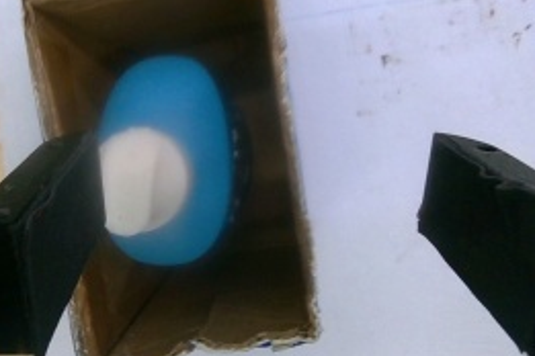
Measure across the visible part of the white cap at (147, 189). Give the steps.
Real size ≈ 3.3 cm
Opposite edges: (141, 126), (152, 230)
Size in the image = √((152 - 141)² + (230 - 126)²) = 105 px
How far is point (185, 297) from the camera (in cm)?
24.1
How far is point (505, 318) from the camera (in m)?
0.073
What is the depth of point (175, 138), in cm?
15.1
